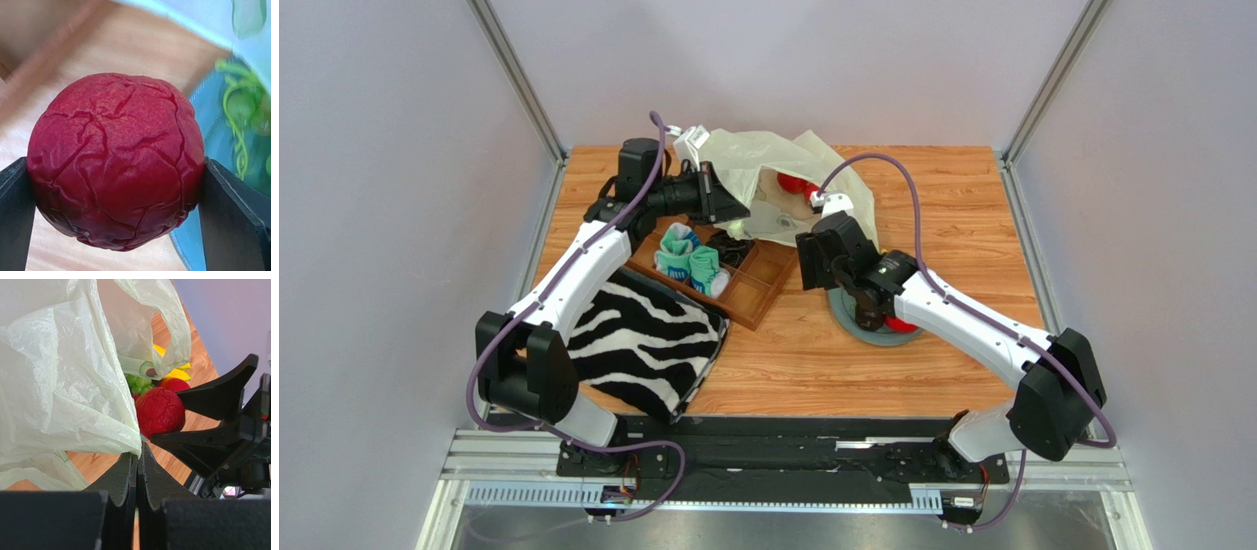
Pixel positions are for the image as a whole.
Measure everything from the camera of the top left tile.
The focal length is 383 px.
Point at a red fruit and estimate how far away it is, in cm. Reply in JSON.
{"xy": [115, 159], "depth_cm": 11.3}
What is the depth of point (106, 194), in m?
0.113
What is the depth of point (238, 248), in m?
0.092
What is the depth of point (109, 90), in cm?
12.7
